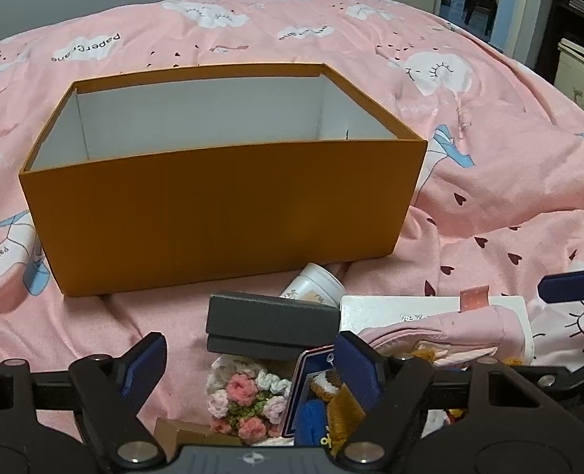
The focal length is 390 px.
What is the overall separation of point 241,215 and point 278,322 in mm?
94

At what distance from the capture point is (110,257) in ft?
0.855

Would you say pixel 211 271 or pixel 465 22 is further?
pixel 465 22

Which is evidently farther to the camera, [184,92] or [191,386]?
[184,92]

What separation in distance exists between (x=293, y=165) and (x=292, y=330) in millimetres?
113

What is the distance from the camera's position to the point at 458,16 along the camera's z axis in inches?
151.72

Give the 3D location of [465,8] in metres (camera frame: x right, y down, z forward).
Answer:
(2.290, -2.905, 3.947)

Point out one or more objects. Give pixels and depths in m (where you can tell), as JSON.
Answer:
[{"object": "dark grey case", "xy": [271, 324], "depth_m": 0.209}, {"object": "small white jar", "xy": [315, 284], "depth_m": 0.294}, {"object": "pink blanket", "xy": [509, 149], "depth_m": 0.388}, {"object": "big orange box", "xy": [223, 209], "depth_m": 0.266}, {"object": "flat white box", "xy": [431, 311]}]

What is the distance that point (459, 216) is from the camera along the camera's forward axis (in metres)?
0.389

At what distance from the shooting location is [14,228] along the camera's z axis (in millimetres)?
301

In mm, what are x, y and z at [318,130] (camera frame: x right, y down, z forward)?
(35, -135, 477)

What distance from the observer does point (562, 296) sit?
197mm

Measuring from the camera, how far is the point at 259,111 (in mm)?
435

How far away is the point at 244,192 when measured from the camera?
0.263 metres

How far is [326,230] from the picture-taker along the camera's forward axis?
0.308 metres

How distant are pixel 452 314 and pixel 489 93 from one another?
556 mm

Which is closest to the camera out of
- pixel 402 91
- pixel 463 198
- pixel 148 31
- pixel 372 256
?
pixel 372 256

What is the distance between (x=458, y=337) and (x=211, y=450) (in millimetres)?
192
